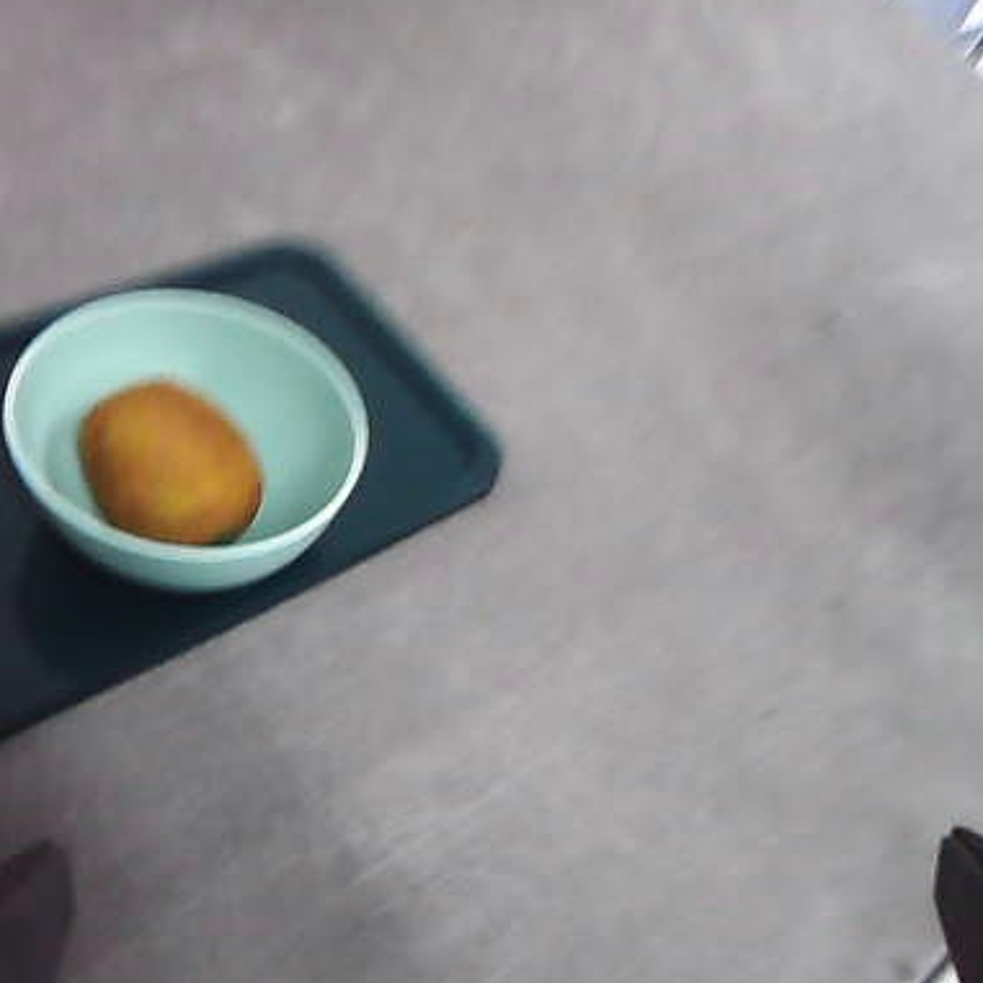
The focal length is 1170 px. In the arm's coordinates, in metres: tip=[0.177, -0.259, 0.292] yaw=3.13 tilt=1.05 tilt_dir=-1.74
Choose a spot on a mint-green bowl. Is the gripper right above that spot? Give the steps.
Mint-green bowl: at (264, 367)
Spot straight below the gripper: below the picture
Error right in the picture ~ -0.043 m
Error up in the picture ~ 0.299 m
Picture right, in the arm's axes = (cos(yaw), sin(yaw)) = (cos(3.13), sin(3.13)) = (-1.000, 0.012)
Picture up, in the arm's axes = (-sin(yaw), cos(yaw)) = (-0.012, -1.000)
Move = error right * picture right + error up * picture up = -0.043 * (-1.000, 0.012) + 0.299 * (-0.012, -1.000) = (0.039, -0.300) m
Goal = tip + move = (0.177, -0.259) + (0.039, -0.300) = (0.216, -0.559) m
Length of the move = sqrt(0.039**2 + (-0.300)**2) = 0.303 m
Lined up (within 0.02 m)? 0.303 >= 0.02, so no
